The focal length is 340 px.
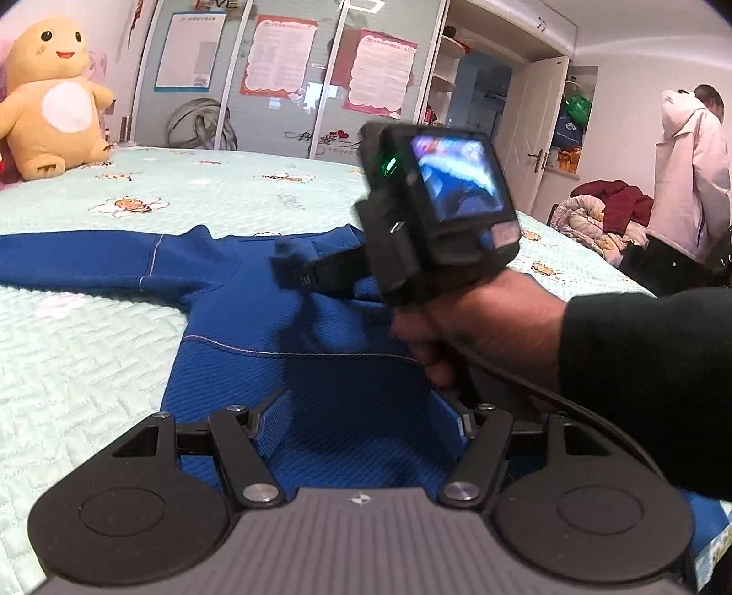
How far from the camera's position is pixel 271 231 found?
0.464 m

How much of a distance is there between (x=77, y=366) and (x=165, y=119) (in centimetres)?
242.4

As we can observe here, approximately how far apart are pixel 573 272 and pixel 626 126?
2155mm

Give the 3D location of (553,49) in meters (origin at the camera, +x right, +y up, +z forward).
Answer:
(1.698, 2.294, 1.956)

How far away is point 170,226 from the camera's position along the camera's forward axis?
410 mm

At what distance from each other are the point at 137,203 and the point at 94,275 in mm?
307

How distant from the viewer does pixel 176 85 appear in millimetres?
1696

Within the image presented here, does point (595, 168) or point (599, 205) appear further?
point (595, 168)

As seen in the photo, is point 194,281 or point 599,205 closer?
point 194,281

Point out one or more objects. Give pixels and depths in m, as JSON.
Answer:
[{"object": "bed", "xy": [92, 357], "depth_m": 0.178}, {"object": "blue sweater", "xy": [293, 321], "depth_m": 0.265}]

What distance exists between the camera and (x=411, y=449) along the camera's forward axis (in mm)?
175

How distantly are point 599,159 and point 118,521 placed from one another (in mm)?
2955

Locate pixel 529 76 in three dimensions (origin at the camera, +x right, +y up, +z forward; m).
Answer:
(1.636, 2.266, 2.417)

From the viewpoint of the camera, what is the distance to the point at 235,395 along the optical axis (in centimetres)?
18.1

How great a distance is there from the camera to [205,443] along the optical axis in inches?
3.62

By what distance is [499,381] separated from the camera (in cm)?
15.8

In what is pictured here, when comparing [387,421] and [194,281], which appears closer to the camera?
[387,421]

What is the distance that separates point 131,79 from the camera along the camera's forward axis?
4.960ft
